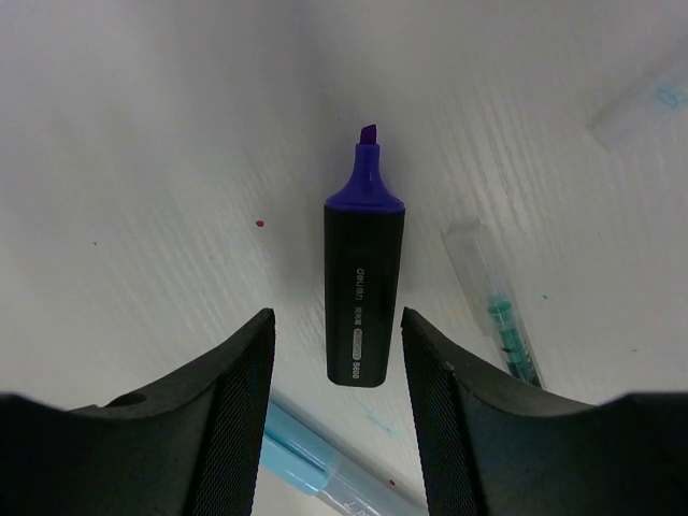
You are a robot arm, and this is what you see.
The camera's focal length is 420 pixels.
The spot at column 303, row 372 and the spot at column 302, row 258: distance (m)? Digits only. 0.052
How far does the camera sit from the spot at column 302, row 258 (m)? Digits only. 0.161
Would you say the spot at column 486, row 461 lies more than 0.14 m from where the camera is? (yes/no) No
